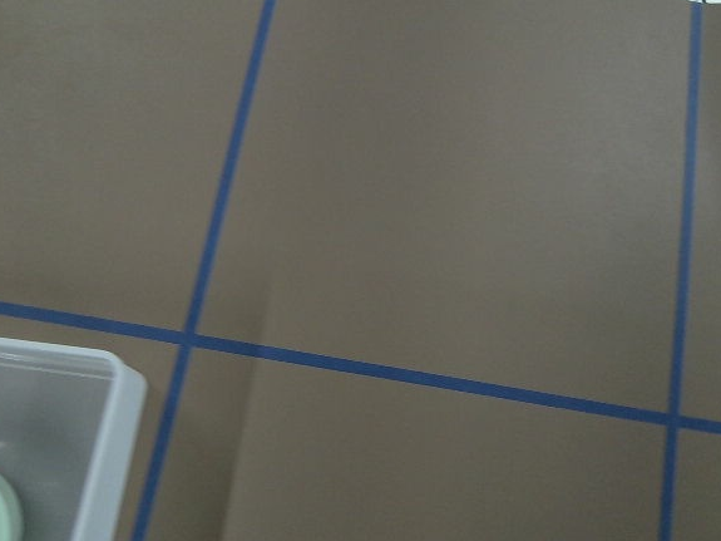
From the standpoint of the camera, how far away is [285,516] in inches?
17.03

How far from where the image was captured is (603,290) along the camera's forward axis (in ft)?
1.655

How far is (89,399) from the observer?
0.434 meters

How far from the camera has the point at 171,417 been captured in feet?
1.440

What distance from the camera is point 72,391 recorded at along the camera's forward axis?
0.434 meters

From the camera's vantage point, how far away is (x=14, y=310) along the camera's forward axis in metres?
0.443

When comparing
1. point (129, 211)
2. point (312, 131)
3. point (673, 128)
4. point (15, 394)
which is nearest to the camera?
point (15, 394)

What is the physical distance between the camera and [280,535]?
42.9 cm

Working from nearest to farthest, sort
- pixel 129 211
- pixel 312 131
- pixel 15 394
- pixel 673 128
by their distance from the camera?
pixel 15 394 < pixel 129 211 < pixel 312 131 < pixel 673 128

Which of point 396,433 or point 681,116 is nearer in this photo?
point 396,433

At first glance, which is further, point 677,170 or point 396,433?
point 677,170

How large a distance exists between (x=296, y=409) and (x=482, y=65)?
349 mm

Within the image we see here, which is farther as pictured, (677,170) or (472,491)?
(677,170)

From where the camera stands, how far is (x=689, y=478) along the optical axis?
47.5 centimetres

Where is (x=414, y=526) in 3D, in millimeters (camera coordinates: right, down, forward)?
(41, 195, 442)

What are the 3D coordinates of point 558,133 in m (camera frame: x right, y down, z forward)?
(0.179, -0.123, 0.535)

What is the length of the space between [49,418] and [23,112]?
0.253 metres

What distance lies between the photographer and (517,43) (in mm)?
552

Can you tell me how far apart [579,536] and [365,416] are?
0.191 meters

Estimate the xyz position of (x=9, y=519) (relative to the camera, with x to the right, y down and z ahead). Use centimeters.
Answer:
(-24.9, 17.6, 40.2)

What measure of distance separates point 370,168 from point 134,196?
0.198 metres

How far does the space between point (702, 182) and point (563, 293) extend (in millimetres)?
175

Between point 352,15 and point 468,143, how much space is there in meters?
0.159
